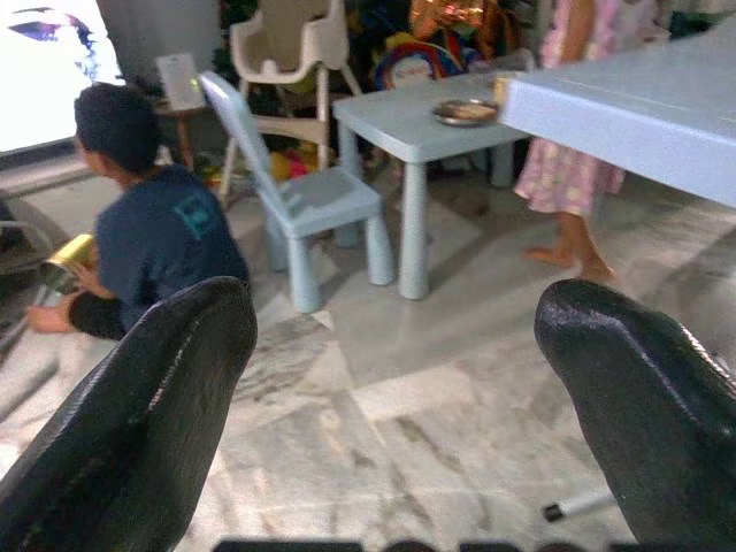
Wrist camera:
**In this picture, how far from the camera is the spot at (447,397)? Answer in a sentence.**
From the viewpoint of this photo, the spot at (447,397) is 41.9 in away.

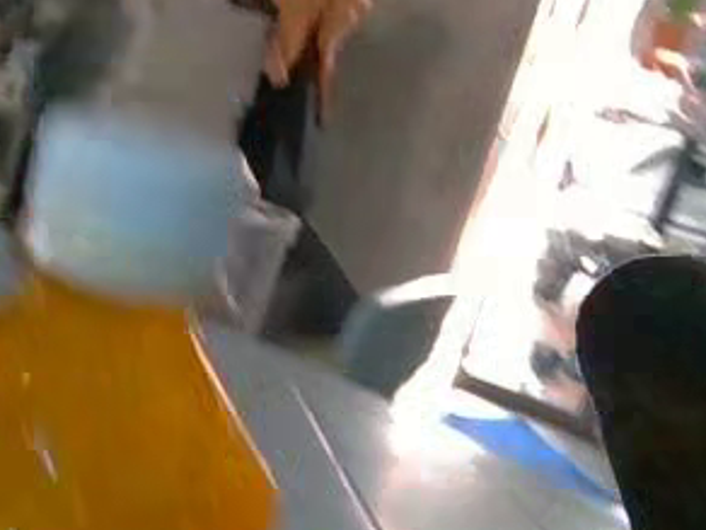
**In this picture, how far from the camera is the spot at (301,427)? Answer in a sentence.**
From the viewpoint of this photo, the spot at (301,427) is 22.5 in away.

